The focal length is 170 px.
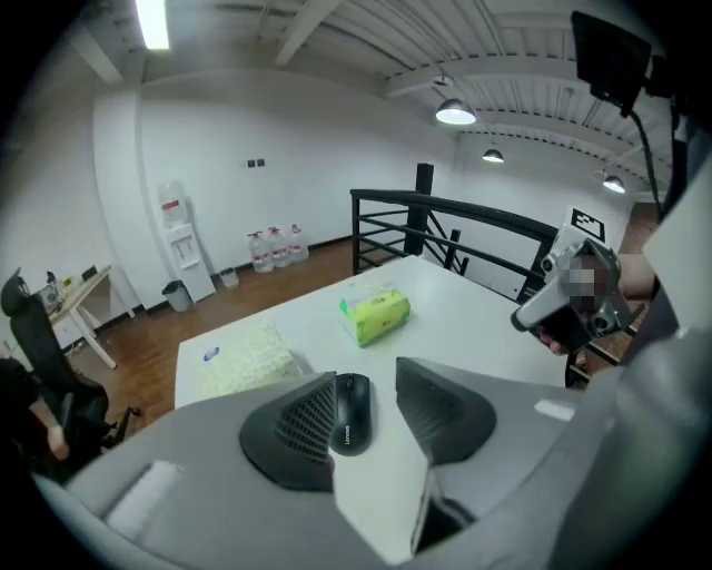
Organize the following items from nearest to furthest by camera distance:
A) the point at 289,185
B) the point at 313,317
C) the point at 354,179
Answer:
the point at 313,317
the point at 289,185
the point at 354,179

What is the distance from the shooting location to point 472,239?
3812 mm

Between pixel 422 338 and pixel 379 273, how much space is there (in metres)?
0.28

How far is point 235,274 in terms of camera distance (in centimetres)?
172.7

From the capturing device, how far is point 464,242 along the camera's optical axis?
4.01 meters

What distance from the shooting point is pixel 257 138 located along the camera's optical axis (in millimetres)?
1502

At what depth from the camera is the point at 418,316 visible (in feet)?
1.25

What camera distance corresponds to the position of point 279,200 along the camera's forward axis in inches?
80.07

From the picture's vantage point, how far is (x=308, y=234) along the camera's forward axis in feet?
8.17

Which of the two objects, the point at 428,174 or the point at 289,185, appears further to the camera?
the point at 289,185

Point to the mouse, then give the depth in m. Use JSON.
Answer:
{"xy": [350, 411], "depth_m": 0.176}

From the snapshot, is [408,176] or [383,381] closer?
[383,381]

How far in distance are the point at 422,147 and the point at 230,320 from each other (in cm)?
470.1

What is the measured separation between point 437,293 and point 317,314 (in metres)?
0.34

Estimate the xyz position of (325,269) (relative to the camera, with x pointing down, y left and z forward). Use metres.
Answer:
(-0.157, 0.453, 2.173)

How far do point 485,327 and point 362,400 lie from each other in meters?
0.33

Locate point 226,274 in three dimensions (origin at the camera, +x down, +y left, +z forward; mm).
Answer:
(-87, 1562, 1666)

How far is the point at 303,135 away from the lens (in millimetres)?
1798
